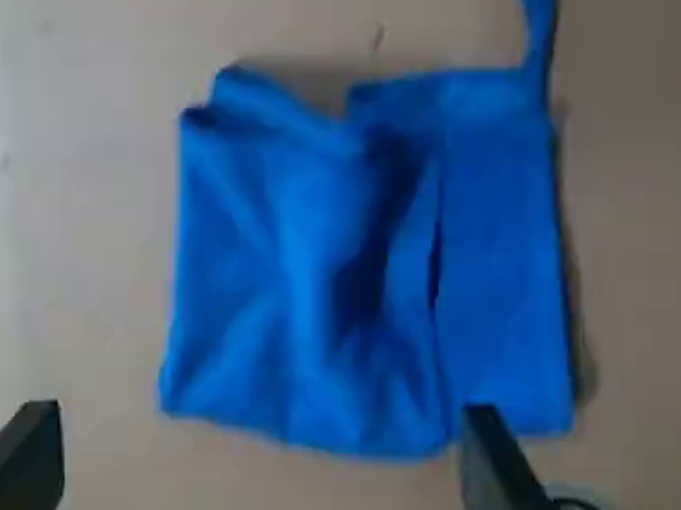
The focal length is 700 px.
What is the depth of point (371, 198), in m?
0.24
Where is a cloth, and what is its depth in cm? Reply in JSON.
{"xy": [367, 264], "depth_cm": 24.9}
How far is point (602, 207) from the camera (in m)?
0.25
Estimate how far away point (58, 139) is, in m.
0.26
